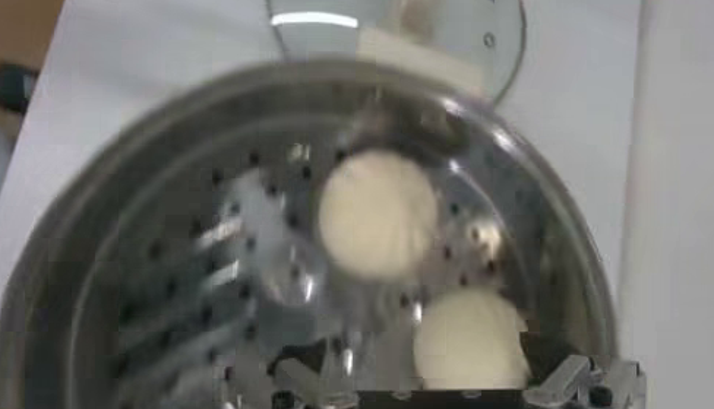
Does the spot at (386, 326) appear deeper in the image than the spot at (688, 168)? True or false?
false

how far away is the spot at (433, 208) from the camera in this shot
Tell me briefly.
29.3 cm from the camera.

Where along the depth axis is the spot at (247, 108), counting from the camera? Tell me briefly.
28.2 cm.

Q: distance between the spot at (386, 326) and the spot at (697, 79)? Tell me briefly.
They're about 44.7 cm apart.

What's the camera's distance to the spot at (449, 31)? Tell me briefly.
It's 50.8 cm away.

